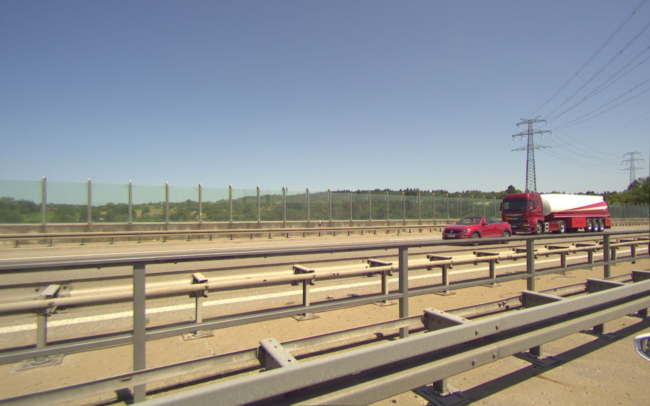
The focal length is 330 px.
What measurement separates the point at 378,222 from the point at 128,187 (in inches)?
754

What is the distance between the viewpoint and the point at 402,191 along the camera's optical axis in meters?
31.2

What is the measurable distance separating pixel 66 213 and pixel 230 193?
9.05m

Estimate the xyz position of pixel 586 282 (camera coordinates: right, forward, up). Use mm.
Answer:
(4810, 6201, -1380)

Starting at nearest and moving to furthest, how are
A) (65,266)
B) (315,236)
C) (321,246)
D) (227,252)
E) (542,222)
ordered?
(65,266), (227,252), (321,246), (315,236), (542,222)

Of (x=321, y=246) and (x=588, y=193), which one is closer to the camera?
(x=321, y=246)

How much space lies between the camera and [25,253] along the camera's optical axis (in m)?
13.6

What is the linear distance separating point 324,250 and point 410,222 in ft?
63.1

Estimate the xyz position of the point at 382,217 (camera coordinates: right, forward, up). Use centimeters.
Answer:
(493, 2993, -104)

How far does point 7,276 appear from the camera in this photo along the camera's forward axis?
8.17 meters

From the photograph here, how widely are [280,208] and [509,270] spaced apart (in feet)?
61.8

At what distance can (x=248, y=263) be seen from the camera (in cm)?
1008

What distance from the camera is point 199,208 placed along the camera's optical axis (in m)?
22.0

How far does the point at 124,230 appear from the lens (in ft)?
61.5

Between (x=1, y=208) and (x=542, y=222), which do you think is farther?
(x=542, y=222)

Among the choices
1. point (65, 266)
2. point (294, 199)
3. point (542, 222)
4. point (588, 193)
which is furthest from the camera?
point (294, 199)

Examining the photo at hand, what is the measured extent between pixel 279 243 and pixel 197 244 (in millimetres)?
4373

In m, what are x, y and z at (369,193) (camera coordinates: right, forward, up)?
(3.62, 29.03, 0.99)

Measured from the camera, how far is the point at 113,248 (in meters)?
15.8

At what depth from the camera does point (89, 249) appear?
605 inches

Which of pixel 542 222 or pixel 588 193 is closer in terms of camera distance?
pixel 542 222

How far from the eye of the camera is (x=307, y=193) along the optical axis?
85.6 ft

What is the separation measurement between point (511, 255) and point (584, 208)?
31.6 metres
